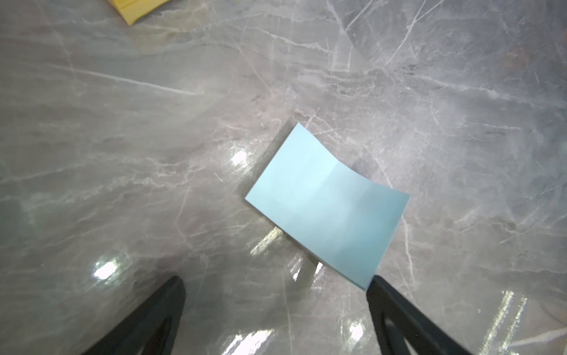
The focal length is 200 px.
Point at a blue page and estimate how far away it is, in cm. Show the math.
Position in the image: (335, 211)
Opposite edges: (304, 246), (354, 172)
Span in the image = sqrt((354 - 304)**2 + (246 - 172)**2) = 89 px
Actual span ~ 5.2 cm
Depth = focal length * actual span / span in the image = 200 * 5.2 / 89 = 11.7 cm
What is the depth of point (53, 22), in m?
0.094
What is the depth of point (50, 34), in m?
0.093
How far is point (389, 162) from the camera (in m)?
0.143
